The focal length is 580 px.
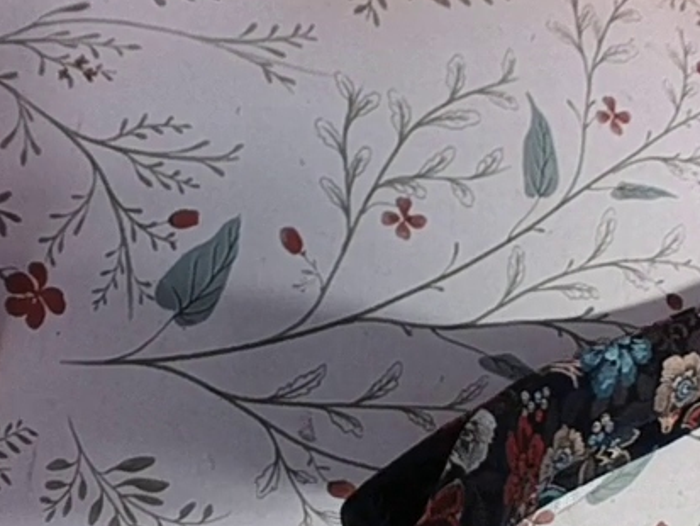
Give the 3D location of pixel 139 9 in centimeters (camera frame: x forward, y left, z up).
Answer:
(16.2, 6.6, 7.9)

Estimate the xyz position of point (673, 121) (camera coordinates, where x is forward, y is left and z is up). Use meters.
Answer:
(0.189, -0.120, 0.054)

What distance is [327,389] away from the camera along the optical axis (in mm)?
158

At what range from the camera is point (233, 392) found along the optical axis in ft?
0.505

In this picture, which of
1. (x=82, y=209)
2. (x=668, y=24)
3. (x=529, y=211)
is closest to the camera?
(x=82, y=209)

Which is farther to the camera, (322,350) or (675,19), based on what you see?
(675,19)

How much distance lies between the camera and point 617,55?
0.188m

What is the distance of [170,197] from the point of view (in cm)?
15.7

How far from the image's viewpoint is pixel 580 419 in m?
0.151

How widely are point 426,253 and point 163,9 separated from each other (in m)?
0.111

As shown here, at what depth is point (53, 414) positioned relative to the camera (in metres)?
0.145

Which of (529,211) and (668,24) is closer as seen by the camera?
(529,211)

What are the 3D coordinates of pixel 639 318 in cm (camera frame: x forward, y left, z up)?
(17.7, -9.7, -1.8)

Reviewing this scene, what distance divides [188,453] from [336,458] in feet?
0.136

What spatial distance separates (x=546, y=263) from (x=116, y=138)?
0.135 metres

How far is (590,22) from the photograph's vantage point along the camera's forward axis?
0.615ft

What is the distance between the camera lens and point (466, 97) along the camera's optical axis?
0.175 metres

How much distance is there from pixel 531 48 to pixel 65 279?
164 mm

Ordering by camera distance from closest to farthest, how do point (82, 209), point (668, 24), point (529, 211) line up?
1. point (82, 209)
2. point (529, 211)
3. point (668, 24)

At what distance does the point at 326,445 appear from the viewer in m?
0.156

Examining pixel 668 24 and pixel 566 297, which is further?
pixel 668 24

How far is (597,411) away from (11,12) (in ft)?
0.726

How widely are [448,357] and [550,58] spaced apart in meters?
0.107
